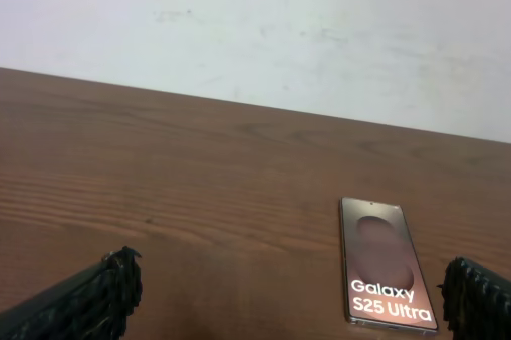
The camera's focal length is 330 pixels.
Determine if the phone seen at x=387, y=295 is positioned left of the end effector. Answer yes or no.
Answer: no
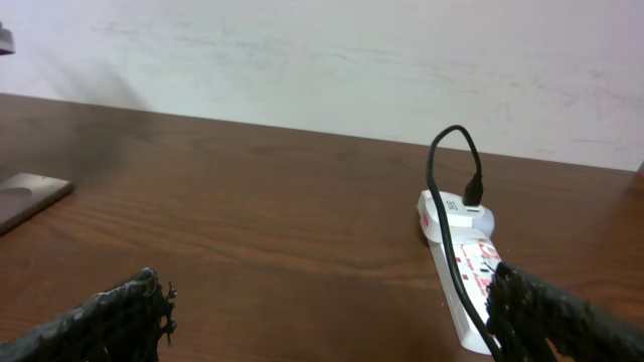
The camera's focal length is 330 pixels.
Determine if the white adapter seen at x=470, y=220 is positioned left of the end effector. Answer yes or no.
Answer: no
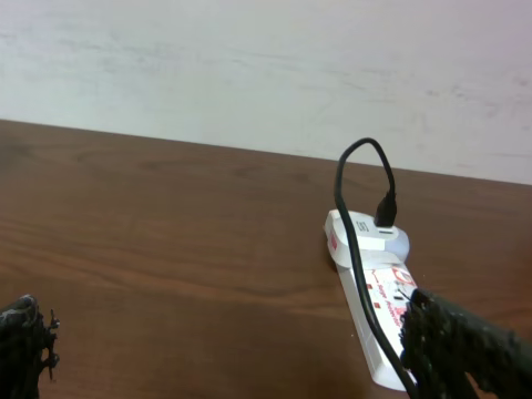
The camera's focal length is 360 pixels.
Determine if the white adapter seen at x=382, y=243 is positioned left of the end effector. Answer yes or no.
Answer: no
